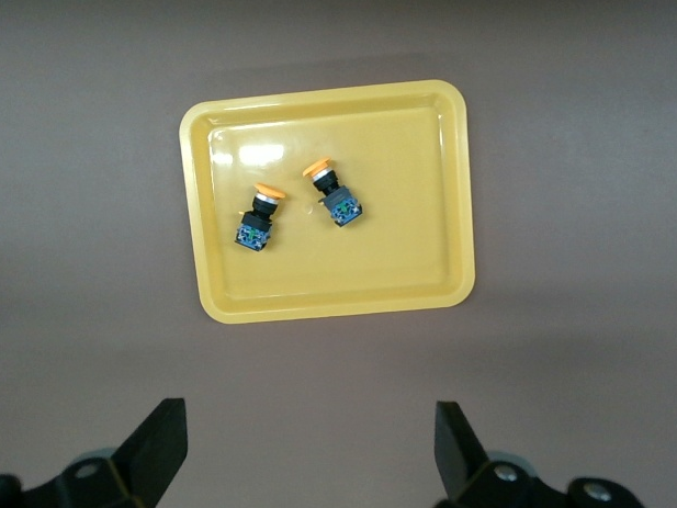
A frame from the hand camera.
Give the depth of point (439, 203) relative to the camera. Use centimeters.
52.5
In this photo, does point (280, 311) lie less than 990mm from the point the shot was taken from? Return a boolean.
true
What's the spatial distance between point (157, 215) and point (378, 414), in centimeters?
38.4
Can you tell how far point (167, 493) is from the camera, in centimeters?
58.2
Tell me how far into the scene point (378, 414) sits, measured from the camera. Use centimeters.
55.7
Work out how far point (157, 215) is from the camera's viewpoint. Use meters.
0.540
